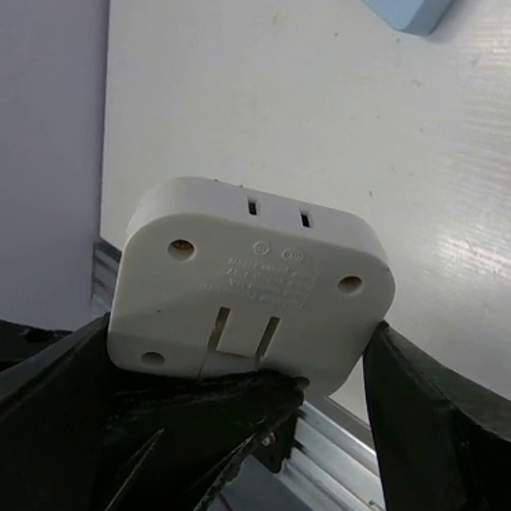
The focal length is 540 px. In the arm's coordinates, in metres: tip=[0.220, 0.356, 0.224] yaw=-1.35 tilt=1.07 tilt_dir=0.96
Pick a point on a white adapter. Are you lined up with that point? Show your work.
White adapter: pixel (240, 281)
Spot straight below the gripper: (239, 332)
Offset right in the picture ≈ 0.018 m
Offset up in the picture ≈ 0.019 m
Picture right, in the arm's axes = (cos(yaw), sin(yaw)) = (cos(-1.35), sin(-1.35)) = (0.219, -0.976)
Picture up, in the arm's axes = (-sin(yaw), cos(yaw)) = (0.976, 0.219)
Move = offset right × picture right + offset up × picture up = 0.018 × (0.219, -0.976) + 0.019 × (0.976, 0.219) = (0.022, -0.013) m
Target = tip + move = (0.220, 0.356) + (0.022, -0.013) = (0.242, 0.343) m
Distance to move = √(0.022² + (-0.013)²) = 0.026 m
Lined up (within 0.02 m)? 0.026 ≥ 0.02, so no
